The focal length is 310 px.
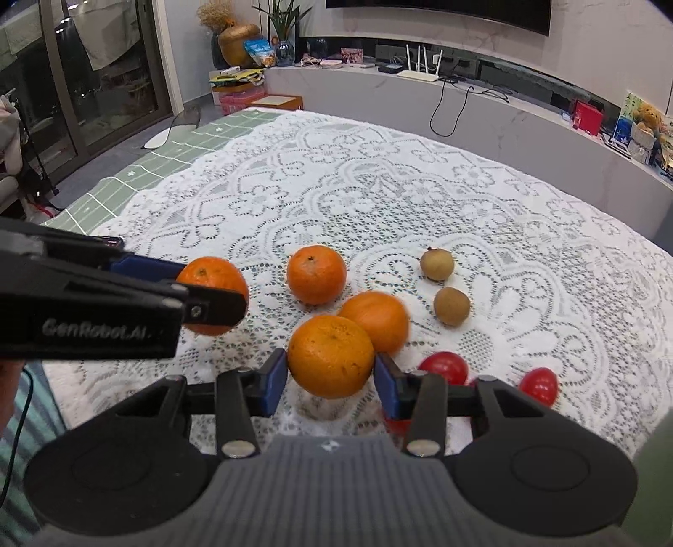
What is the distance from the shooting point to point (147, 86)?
197.6 centimetres

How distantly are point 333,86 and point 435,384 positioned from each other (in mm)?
1794

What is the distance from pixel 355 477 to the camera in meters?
0.046

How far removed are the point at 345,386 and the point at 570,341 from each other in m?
0.200

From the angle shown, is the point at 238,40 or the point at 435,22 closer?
the point at 435,22

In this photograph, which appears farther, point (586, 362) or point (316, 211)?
point (316, 211)

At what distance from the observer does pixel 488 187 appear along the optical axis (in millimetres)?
353

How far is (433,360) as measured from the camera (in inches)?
6.90

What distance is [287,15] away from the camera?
4.672 feet

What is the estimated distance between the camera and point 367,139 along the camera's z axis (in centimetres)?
44.6

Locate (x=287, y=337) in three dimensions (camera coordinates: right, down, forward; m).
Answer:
(-0.031, 0.037, 0.217)

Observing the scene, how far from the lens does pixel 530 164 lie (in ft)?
3.783

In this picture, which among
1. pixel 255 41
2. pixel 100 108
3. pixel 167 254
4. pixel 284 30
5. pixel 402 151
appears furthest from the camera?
pixel 100 108

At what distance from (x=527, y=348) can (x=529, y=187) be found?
10.60 inches

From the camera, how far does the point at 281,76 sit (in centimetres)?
163.1

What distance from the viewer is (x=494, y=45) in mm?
1048

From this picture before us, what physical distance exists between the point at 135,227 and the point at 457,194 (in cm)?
38.3

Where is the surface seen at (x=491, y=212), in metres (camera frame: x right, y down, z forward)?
(0.178, -0.080, 0.315)

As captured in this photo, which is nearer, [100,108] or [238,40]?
[238,40]

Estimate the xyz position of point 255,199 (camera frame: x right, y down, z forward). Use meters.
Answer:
(-0.086, -0.095, 0.342)

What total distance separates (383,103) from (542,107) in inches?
32.49

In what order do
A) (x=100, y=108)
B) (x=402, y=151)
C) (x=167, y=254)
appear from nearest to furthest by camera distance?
(x=167, y=254) < (x=402, y=151) < (x=100, y=108)

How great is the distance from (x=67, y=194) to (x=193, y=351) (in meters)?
2.102
